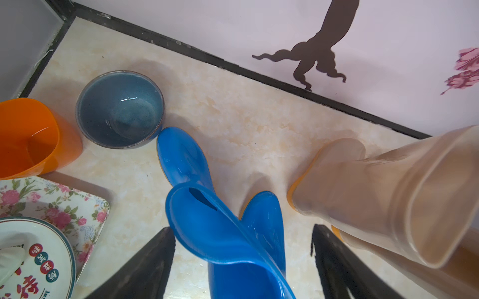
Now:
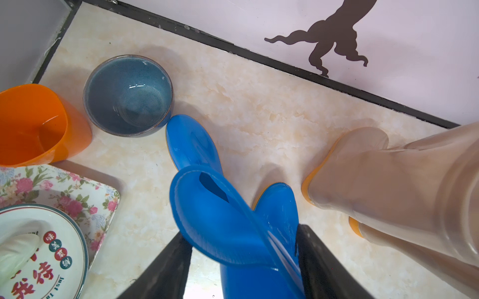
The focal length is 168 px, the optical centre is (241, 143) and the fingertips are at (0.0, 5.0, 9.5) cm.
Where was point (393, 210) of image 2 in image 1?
[359, 216]
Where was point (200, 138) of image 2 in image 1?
[191, 150]
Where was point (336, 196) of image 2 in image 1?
[316, 204]
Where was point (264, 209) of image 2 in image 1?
[251, 216]
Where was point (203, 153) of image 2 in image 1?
[193, 164]
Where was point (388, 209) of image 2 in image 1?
[355, 215]
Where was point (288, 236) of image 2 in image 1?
[273, 242]
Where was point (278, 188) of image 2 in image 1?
[264, 196]
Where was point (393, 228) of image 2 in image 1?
[360, 232]
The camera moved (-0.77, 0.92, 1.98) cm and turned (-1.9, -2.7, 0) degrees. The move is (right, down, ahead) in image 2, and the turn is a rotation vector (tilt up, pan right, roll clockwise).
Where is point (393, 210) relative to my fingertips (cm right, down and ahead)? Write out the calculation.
In image 1: (359, 216)
Lens distortion: small
Without the rotation = (359, 216) rotated by (1.9, 2.7, 0) degrees = (369, 212)
Shift in x = 369 - 393 = -24 px
Pixels from centre = 369 - 241 = 128 px
Depth = (focal length × move right - pixels from centre × move ahead) / shift = (168 × (-0.77) - 128 × 1.98) / (-24) = (-129.36 - 253.44) / (-24) = -382.8 / (-24) = 16.0 cm
Right of the camera ≈ 14.5 cm
Down from the camera ≈ 6.0 cm
From the fingertips = (right, down, depth) - fingertips = (14.5, 6.0, 16.0) - (0.0, 5.0, 9.5) = (14.5, 1.0, 6.5) cm
Is that point where the fingertips would close? no
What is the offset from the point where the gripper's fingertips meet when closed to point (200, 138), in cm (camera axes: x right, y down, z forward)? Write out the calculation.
In image 1: (191, 150)
Lens distortion: small
Without the rotation = (191, 150) rotated by (1.9, 2.7, 0) degrees = (200, 144)
Shift in y = 144 - 138 = 6 px, too small to triangulate
Estimated depth ≈ 31.2 cm
Right of the camera ≈ -7.5 cm
Down from the camera ≈ -0.8 cm
From the fingertips = (right, down, depth) - fingertips = (-7.5, -0.8, 31.2) - (0.0, 5.0, 9.5) = (-7.5, -5.8, 21.7) cm
Is that point where the fingertips would close? no
